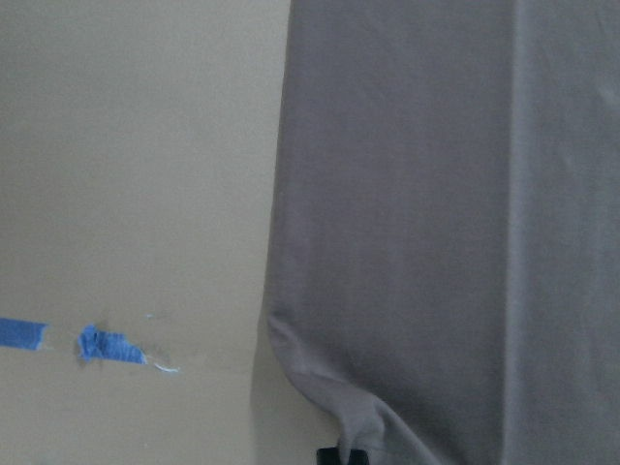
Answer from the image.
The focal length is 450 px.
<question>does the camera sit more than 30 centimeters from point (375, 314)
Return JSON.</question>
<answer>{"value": false}</answer>
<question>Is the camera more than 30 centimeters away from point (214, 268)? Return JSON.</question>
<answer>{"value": false}</answer>
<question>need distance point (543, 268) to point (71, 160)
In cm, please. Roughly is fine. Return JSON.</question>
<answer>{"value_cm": 21}</answer>
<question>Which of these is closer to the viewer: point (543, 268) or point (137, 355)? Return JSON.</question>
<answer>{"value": "point (137, 355)"}</answer>
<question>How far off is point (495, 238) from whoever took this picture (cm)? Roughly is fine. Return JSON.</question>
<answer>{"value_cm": 20}</answer>
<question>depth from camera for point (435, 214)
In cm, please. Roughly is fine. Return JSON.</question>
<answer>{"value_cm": 20}</answer>
